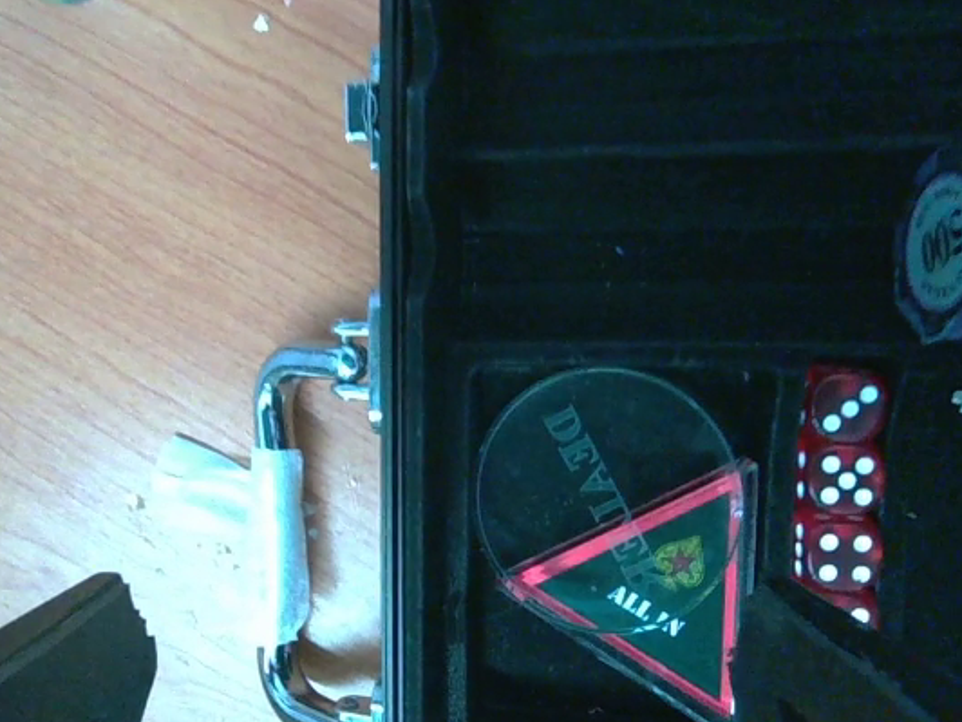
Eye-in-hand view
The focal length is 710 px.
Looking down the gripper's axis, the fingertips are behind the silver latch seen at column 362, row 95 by 3.8 in.
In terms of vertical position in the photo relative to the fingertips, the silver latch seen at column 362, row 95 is further up.
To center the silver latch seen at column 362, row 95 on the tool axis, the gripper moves 0.7 in to the left and 2.2 in up.
